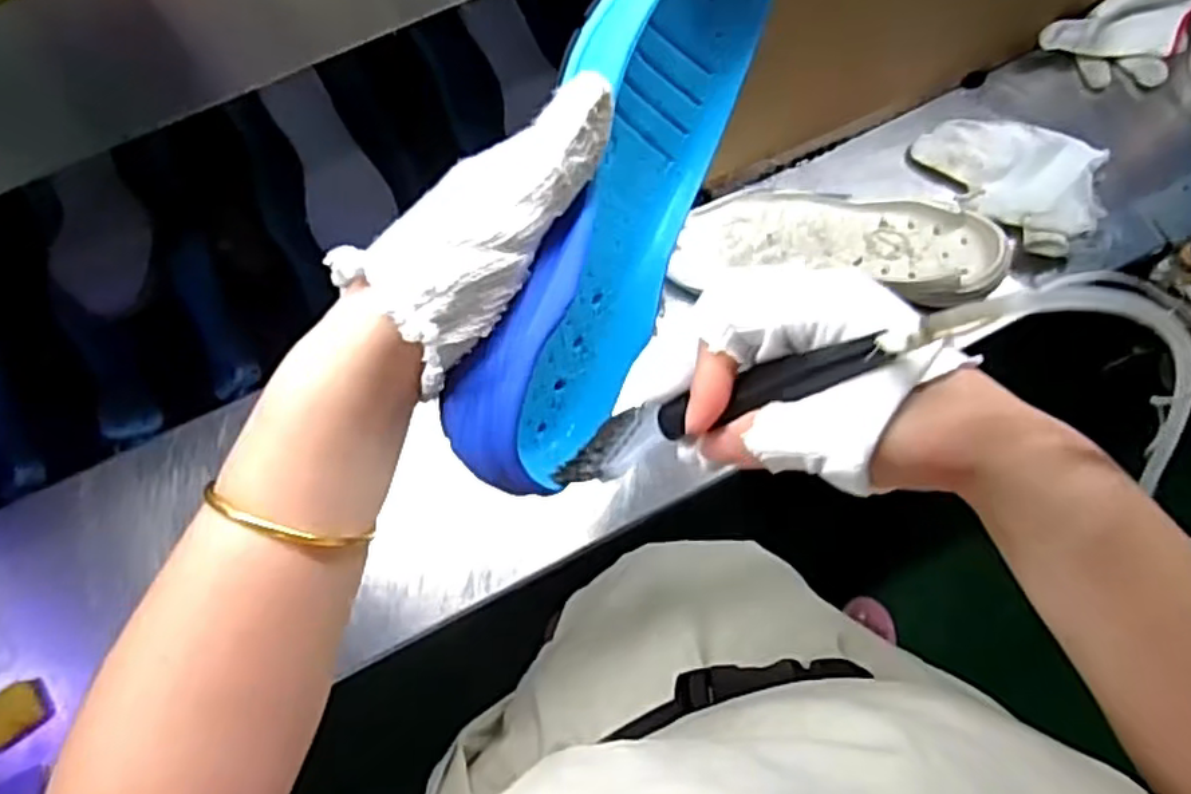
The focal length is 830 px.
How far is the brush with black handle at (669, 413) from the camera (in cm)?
30.6
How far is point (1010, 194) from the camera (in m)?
0.71
